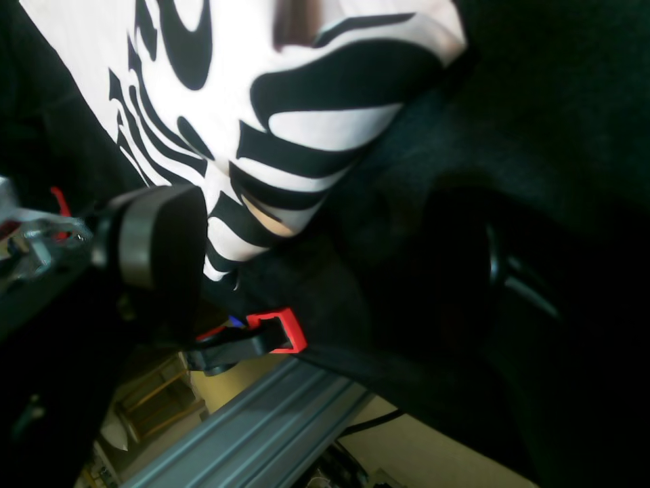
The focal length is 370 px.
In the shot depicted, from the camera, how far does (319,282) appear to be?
0.192 m

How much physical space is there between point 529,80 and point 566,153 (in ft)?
0.067

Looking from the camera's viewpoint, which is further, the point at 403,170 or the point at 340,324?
the point at 340,324

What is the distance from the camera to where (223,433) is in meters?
0.276

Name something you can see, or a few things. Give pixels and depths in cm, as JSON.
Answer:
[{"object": "aluminium rail", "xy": [256, 428], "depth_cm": 27.9}]

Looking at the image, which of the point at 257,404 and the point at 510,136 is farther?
the point at 257,404

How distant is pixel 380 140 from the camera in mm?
131

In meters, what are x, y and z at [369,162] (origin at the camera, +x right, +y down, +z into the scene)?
(0.016, -0.030, 0.138)

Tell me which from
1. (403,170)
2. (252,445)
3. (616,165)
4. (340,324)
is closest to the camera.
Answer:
(616,165)

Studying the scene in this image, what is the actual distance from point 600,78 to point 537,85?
13 millimetres

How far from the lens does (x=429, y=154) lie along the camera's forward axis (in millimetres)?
121

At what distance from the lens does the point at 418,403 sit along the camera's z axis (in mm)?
178

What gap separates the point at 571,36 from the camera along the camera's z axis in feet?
0.280

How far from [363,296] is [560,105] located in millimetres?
107

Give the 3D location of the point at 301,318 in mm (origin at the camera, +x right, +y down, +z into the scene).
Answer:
(-14, 44, 219)

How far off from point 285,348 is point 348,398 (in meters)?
0.122

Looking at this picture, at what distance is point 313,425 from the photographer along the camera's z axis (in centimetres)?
29.6

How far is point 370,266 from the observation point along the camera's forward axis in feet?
0.529
